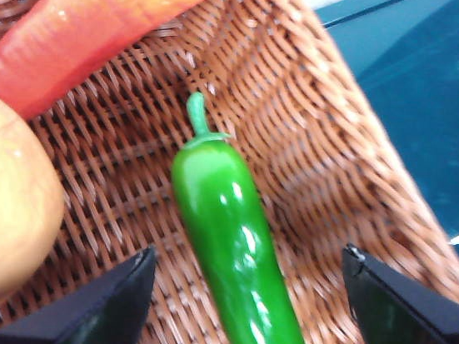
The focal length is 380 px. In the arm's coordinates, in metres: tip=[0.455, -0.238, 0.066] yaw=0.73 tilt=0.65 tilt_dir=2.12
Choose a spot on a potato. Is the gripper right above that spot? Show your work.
Potato: at (21, 204)
Spot straight below the gripper: (246, 260)
Offset right in the picture: about -0.073 m
Offset up in the picture: about 0.016 m
Picture right, in the arm's axes = (cos(yaw), sin(yaw)) = (cos(0.73), sin(0.73)) = (0.745, 0.667)
Picture up, in the arm's axes = (-sin(yaw), cos(yaw)) = (-0.667, 0.745)
Move = offset right * picture right + offset up * picture up = -0.073 * (0.745, 0.667) + 0.016 * (-0.667, 0.745) = (-0.065, -0.037) m
New position = tip + move = (0.455, -0.238) + (-0.065, -0.037) = (0.390, -0.275) m
Length of the move = sqrt((-0.065)^2 + (-0.037)^2) = 0.075 m
Lined up (within 0.02 m)? 0.075 >= 0.02, so no
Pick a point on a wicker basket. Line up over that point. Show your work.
Wicker basket: at (276, 82)
Spot straight below the gripper: (246, 260)
Offset right in the picture: about 0.013 m
Offset up in the picture: about 0.073 m
Picture right, in the arm's axes = (cos(yaw), sin(yaw)) = (cos(0.73), sin(0.73)) = (0.745, 0.667)
Picture up, in the arm's axes = (-sin(yaw), cos(yaw)) = (-0.667, 0.745)
Move = offset right * picture right + offset up * picture up = 0.013 * (0.745, 0.667) + 0.073 * (-0.667, 0.745) = (-0.039, 0.063) m
New position = tip + move = (0.455, -0.238) + (-0.039, 0.063) = (0.416, -0.175) m
Length of the move = sqrt((-0.039)^2 + 0.063^2) = 0.074 m
Lined up before moving (within 0.02 m)? 0.074 >= 0.02, so no
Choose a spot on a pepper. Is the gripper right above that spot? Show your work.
Pepper: at (215, 191)
Spot straight below the gripper: (246, 260)
Offset right in the picture: about -0.012 m
Offset up in the picture: about 0.026 m
Picture right, in the arm's axes = (cos(yaw), sin(yaw)) = (cos(0.73), sin(0.73)) = (0.745, 0.667)
Picture up, in the arm's axes = (-sin(yaw), cos(yaw)) = (-0.667, 0.745)
Move = offset right * picture right + offset up * picture up = -0.012 * (0.745, 0.667) + 0.026 * (-0.667, 0.745) = (-0.026, 0.011) m
New position = tip + move = (0.455, -0.238) + (-0.026, 0.011) = (0.429, -0.227) m
Length of the move = sqrt((-0.026)^2 + 0.011^2) = 0.028 m
Lined up (within 0.02 m)? 0.028 >= 0.02, so no
